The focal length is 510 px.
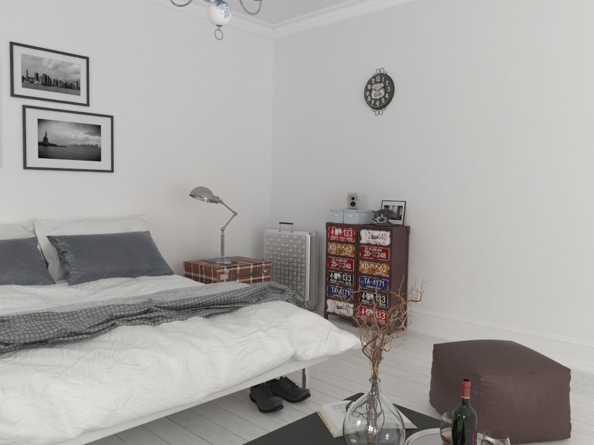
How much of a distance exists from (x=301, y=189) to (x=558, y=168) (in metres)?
2.55

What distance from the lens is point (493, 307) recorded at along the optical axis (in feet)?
13.3

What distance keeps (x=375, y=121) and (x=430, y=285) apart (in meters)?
1.58

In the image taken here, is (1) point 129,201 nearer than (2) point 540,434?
No

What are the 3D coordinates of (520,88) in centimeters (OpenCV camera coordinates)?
(168, -101, 386)

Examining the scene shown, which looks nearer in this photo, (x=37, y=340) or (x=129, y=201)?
(x=37, y=340)

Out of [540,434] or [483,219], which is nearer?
[540,434]

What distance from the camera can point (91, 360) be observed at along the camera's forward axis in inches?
84.4

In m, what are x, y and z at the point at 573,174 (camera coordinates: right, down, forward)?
(1.95, -0.34, 3.63)

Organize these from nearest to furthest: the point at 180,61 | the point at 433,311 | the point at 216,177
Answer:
the point at 433,311, the point at 180,61, the point at 216,177

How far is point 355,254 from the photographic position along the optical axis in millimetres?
4641

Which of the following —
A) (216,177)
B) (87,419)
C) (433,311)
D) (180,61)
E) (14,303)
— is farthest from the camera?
(216,177)

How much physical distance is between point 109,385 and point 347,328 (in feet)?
9.34

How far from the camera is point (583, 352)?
3619 millimetres

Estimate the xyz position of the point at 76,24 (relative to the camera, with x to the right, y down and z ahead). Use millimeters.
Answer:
(-1784, -1606, 4158)

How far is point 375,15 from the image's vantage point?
4746 mm

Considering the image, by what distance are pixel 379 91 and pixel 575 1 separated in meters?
1.67

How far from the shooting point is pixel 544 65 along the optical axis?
374 centimetres

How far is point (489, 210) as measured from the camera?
4.06 meters

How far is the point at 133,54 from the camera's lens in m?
4.53

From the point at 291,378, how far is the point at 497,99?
261 centimetres

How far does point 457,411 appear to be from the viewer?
1.69 meters

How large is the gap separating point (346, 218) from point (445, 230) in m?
0.89
